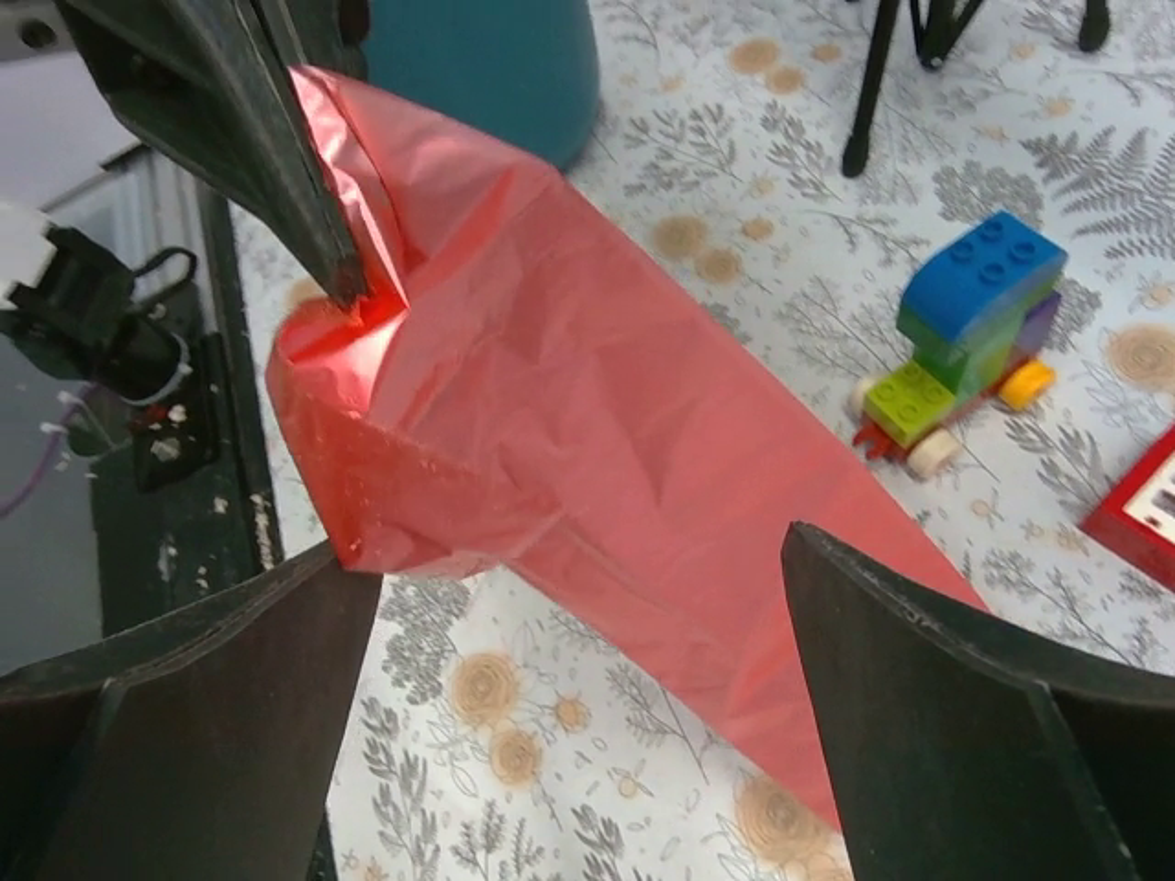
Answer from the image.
To get the blue brick at x=981, y=276 out of the picture by the longest sideways route, do I slide it left or right?
left
If the camera turned away from the blue brick at x=981, y=276 by mistake, from which edge of the view would the blue brick at x=981, y=276 leave, right or left?
right
